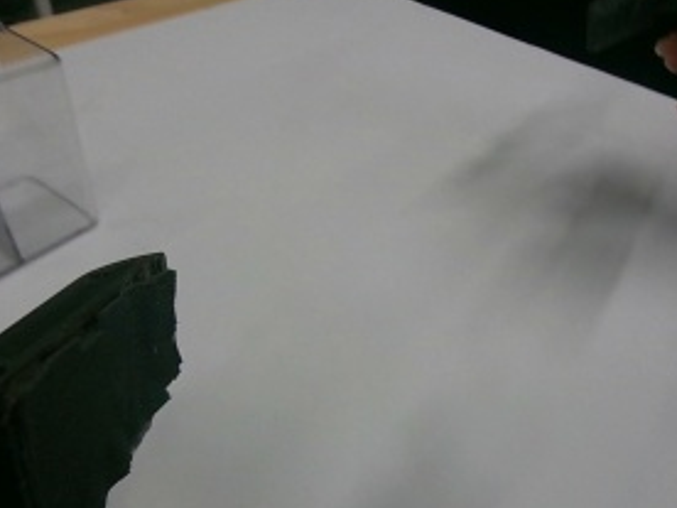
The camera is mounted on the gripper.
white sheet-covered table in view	YES
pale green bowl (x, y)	Pale green bowl not visible
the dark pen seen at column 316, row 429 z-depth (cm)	No dark pen visible
